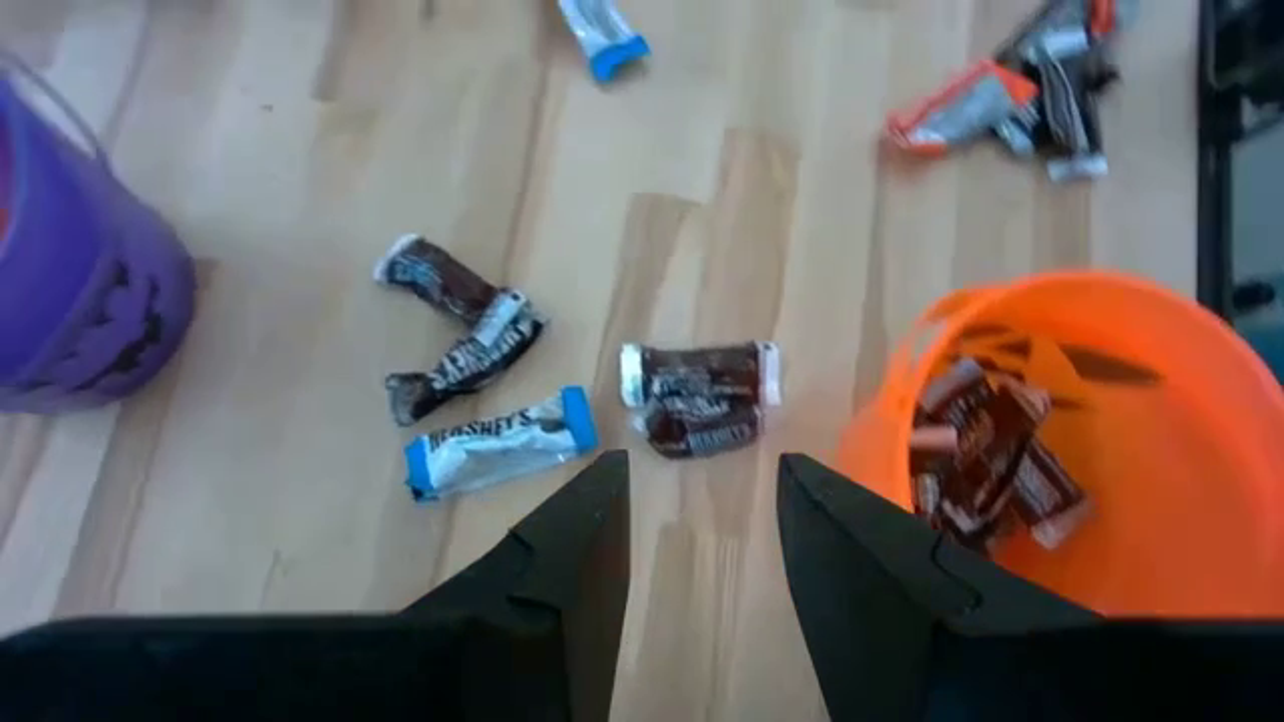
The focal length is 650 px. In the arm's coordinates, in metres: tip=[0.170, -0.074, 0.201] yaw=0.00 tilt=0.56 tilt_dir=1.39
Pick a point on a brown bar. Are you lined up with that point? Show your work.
Brown bar: pixel (697, 382)
Where the gripper would land: (623, 495)
Offset right in the picture ~ 0.035 m
Offset up in the picture ~ 0.054 m
Picture right, in the arm's axes = (cos(yaw), sin(yaw)) = (cos(0.00), sin(0.00)) = (1.000, 0.000)
Picture up, in the arm's axes = (-sin(yaw), cos(yaw)) = (0.000, 1.000)
Move = offset right * picture right + offset up * picture up = 0.035 * (1.000, 0.000) + 0.054 * (0.000, 1.000) = (0.035, 0.054) m
Target = tip + move = (0.170, -0.074) + (0.035, 0.054) = (0.205, -0.020) m
Distance to move = sqrt(0.035**2 + 0.054**2) = 0.064 m
Lined up (within 0.02 m)? 0.064 >= 0.02, so no
